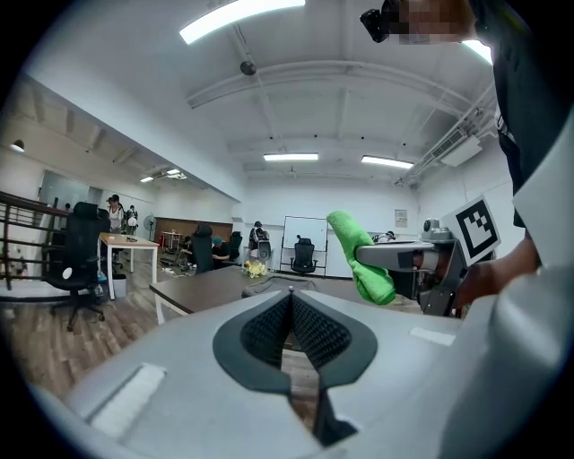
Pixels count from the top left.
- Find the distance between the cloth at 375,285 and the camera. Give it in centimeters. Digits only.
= 14.5
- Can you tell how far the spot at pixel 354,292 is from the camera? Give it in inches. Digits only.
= 29.6
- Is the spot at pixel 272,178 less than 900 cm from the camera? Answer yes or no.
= yes
